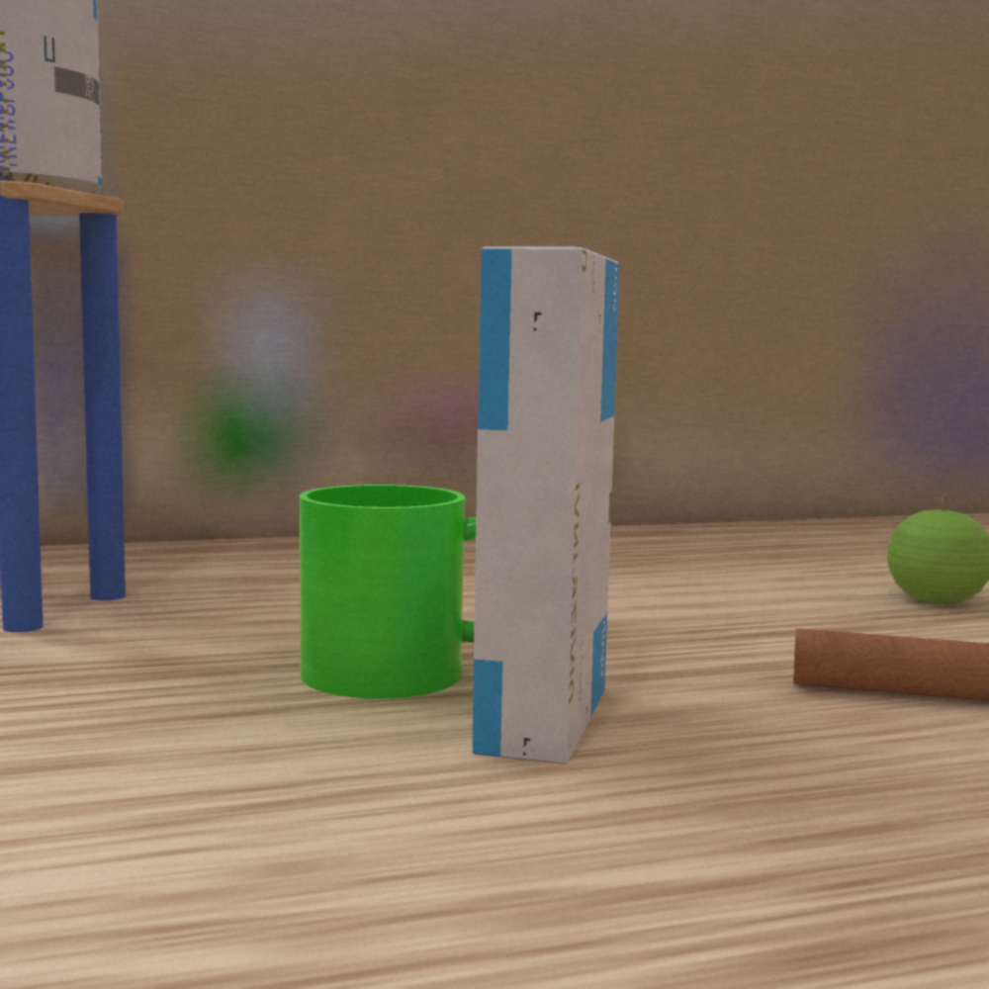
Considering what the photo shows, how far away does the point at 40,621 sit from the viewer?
603 mm

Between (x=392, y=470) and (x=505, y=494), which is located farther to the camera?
(x=392, y=470)

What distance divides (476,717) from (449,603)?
3.39 inches

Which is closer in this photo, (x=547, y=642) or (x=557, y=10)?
(x=547, y=642)

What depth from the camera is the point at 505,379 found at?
0.417m

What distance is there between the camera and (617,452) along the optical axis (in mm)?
946

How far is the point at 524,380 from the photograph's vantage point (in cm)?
41.5

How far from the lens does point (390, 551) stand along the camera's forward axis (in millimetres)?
494

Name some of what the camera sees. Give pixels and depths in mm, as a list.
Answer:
- box (543, 497): 419 mm

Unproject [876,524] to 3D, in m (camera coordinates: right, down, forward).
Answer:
(0.319, 0.025, 0.988)

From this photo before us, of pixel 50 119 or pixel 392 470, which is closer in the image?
pixel 50 119

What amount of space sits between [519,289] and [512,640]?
126 millimetres

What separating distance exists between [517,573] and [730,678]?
0.535 feet

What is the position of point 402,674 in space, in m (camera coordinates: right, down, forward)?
(-0.039, 0.076, 0.503)

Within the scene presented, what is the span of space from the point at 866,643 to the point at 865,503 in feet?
1.747

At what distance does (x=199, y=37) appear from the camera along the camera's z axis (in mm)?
808

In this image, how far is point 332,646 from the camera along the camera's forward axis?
504 mm

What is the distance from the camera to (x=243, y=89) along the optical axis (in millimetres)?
821
